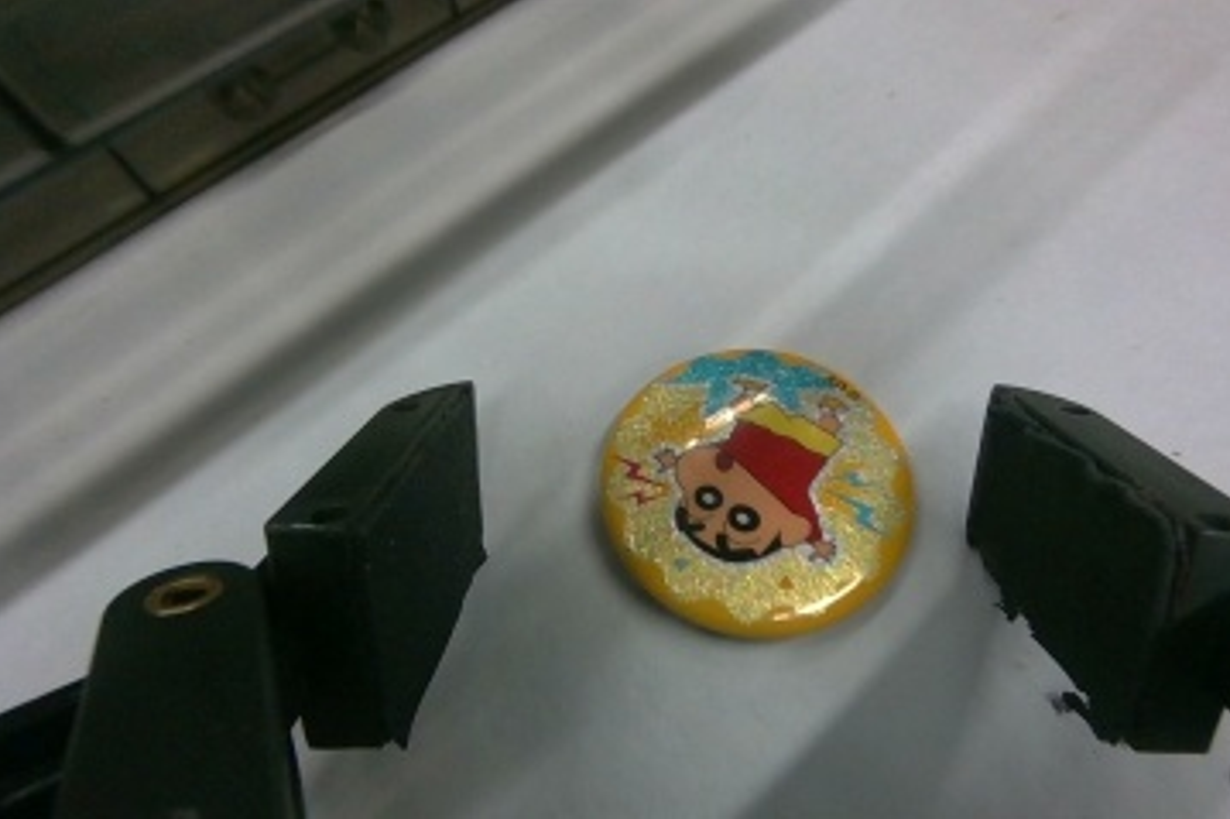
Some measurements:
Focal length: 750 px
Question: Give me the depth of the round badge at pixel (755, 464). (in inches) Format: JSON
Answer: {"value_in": 4.1}

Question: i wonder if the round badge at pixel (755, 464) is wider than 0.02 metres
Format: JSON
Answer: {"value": true}

